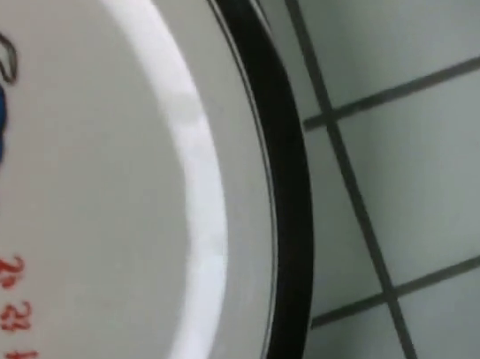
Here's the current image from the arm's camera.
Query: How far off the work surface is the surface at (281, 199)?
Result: 2.2 centimetres.
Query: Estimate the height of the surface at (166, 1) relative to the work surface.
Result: 1.6 centimetres.
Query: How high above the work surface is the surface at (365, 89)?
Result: 0.0 centimetres.
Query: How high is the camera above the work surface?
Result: 16.3 centimetres.
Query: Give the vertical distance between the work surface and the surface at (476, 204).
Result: 0.0 centimetres.
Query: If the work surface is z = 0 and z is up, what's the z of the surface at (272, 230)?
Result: 1.9 centimetres.
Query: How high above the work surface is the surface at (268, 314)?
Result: 1.6 centimetres.
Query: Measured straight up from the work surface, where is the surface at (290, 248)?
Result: 2.1 centimetres.
